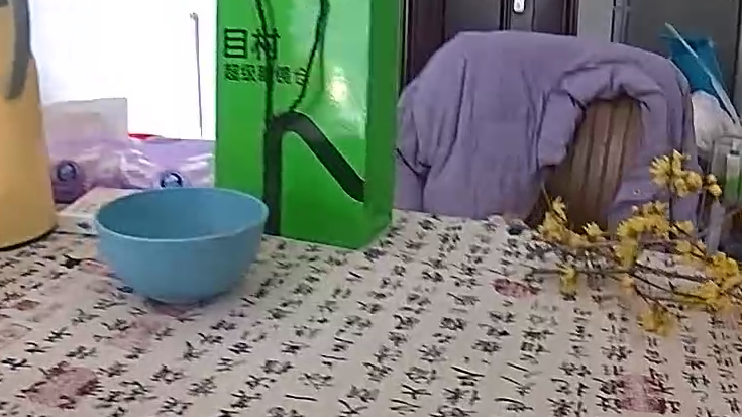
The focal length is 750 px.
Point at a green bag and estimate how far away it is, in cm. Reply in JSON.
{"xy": [309, 51], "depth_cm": 70.7}
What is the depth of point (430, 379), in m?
0.522
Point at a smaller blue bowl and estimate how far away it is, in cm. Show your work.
Pixel: (180, 243)
Endpoints: (98, 245), (259, 245)
Apparent size = 259 − 98 = 161 px
Real size ≈ 13.2 cm
Distance from the camera = focal length × real size / apparent size = 750 × 13.2 / 161 = 61.5 cm
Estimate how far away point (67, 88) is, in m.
3.372
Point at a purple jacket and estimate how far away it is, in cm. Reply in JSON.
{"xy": [494, 106], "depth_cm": 128.0}
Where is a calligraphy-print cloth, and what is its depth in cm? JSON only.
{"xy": [331, 389], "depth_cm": 51.1}
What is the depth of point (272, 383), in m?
0.519
